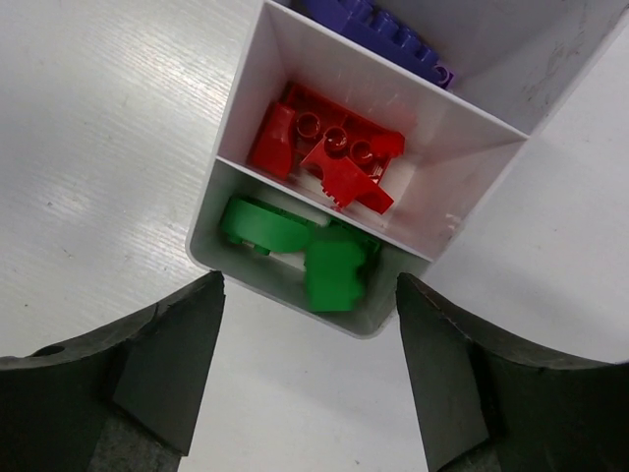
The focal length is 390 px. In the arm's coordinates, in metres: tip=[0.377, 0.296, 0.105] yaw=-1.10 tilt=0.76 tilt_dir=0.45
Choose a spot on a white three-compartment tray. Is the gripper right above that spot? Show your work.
White three-compartment tray: at (257, 278)
Spot straight below the gripper: (310, 266)
Error right in the picture ≈ -0.025 m
Error up in the picture ≈ -0.007 m
Picture right, in the arm's axes = (cos(yaw), sin(yaw)) = (cos(-1.10), sin(-1.10)) = (0.454, -0.891)
Picture up, in the arm's axes = (-sin(yaw), cos(yaw)) = (0.891, 0.454)
Move = error right · picture right + error up · picture up = -0.025 · (0.454, -0.891) + (-0.007) · (0.891, 0.454) = (-0.018, 0.019) m
New position = tip + move = (0.377, 0.296) + (-0.018, 0.019) = (0.359, 0.315) m
Length of the move = √((-0.018)² + 0.019²) = 0.026 m
Lined up (within 0.02 m)? 0.026 ≥ 0.02, so no
